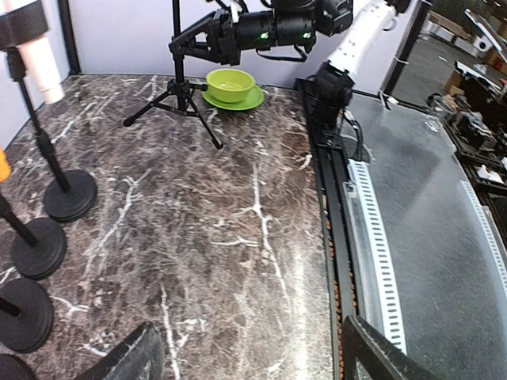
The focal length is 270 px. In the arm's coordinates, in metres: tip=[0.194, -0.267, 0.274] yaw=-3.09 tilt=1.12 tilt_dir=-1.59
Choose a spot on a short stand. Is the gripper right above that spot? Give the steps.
Short stand: pixel (25, 302)
Where the gripper would land: (223, 366)
Offset right in the picture ≈ -0.290 m
Offset up in the picture ≈ 0.037 m
Picture right, in the arm's axes = (cos(yaw), sin(yaw)) = (cos(-3.09), sin(-3.09)) = (-0.999, -0.052)
Picture up, in the arm's axes = (-sin(yaw), cos(yaw)) = (0.052, -0.999)
Move = offset right * picture right + offset up * picture up = -0.290 * (-0.999, -0.052) + 0.037 * (0.052, -0.999) = (0.292, -0.022) m
New position = tip + move = (0.194, -0.267) + (0.292, -0.022) = (0.486, -0.289) m
Length of the move = sqrt(0.292^2 + (-0.022)^2) = 0.293 m
Lined up (within 0.02 m)? 0.293 >= 0.02, so no
